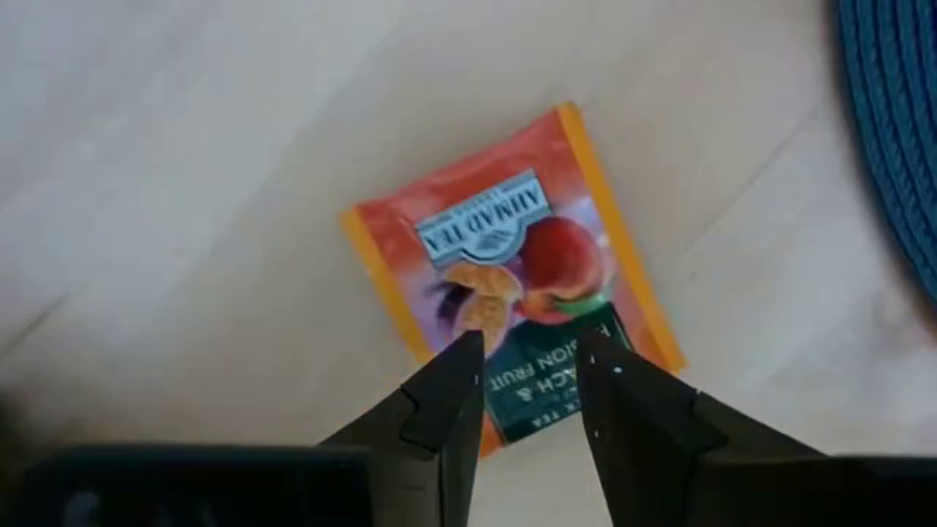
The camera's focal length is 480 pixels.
In the pointing direction, the distance still to close between the jaws and the orange sachet near [511, 271] is 2 centimeters.
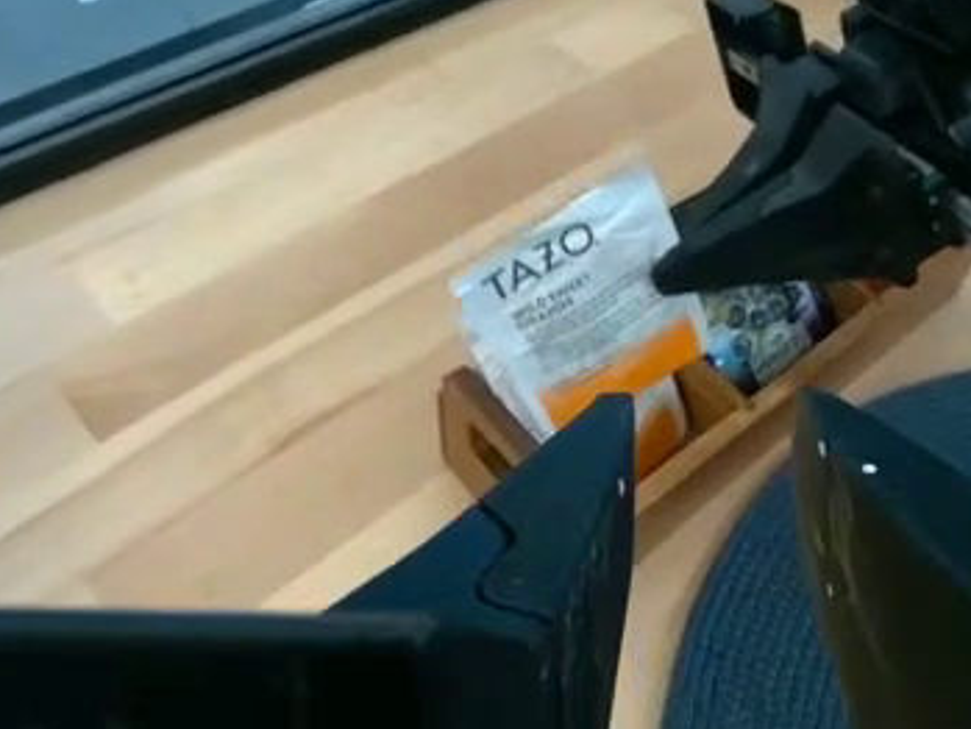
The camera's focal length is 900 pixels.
In the pointing direction, the distance still to close between the jaws and the white-and-orange tea sachet near [571, 293] is 18 centimeters.
